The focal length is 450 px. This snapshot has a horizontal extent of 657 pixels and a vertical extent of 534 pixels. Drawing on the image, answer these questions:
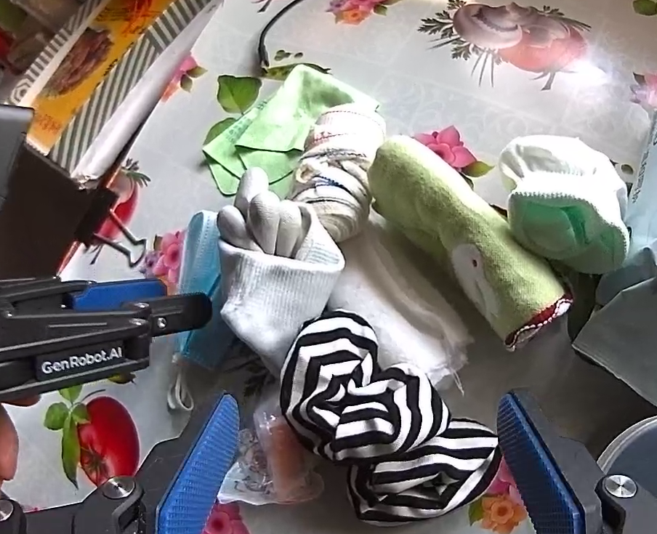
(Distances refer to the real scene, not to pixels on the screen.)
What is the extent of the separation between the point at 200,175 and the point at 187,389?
152 millimetres

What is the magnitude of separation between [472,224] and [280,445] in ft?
0.442

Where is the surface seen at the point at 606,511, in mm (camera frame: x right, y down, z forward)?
(52, 47, 64)

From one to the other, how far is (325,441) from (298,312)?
2.44 inches

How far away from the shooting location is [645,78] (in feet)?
0.746

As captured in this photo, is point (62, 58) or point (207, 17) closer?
point (207, 17)

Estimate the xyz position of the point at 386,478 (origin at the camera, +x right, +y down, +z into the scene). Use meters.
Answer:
(0.024, 0.092, 0.179)

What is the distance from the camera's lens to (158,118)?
13.66 inches

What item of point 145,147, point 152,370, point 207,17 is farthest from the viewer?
point 207,17

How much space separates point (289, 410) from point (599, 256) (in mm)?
149

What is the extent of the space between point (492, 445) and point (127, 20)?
57.3cm

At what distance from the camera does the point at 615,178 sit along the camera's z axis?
0.174m

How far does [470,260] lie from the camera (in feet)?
0.604

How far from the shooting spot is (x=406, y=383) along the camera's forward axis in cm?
18.2

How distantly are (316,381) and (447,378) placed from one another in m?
0.061

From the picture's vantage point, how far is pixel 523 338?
0.168 meters

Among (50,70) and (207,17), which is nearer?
(207,17)

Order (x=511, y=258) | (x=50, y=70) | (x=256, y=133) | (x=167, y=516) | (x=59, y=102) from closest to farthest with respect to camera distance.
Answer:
1. (x=167, y=516)
2. (x=511, y=258)
3. (x=256, y=133)
4. (x=59, y=102)
5. (x=50, y=70)

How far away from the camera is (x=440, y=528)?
190mm

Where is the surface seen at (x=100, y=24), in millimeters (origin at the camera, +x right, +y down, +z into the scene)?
(-312, -325, 482)

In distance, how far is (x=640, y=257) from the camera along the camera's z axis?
0.153 m

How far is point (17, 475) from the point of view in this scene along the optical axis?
0.289m

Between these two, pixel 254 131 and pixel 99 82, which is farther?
pixel 99 82
